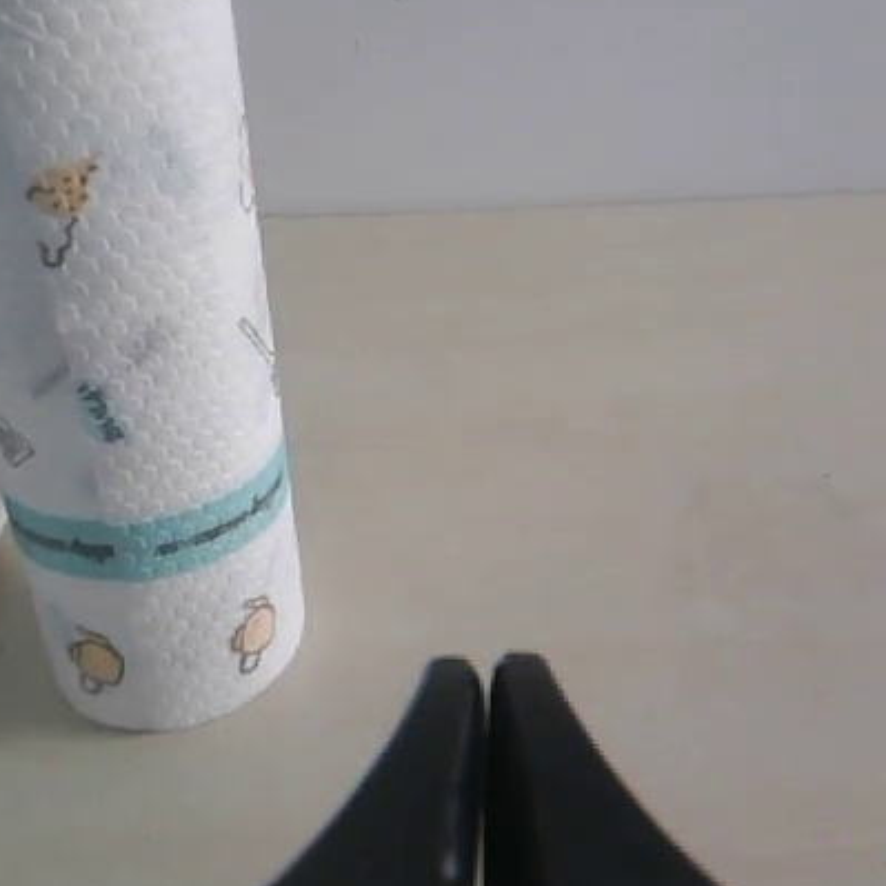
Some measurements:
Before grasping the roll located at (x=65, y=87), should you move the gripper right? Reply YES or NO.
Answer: NO
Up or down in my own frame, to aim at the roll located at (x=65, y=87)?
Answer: up
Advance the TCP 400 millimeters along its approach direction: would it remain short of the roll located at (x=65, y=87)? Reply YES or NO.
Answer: NO
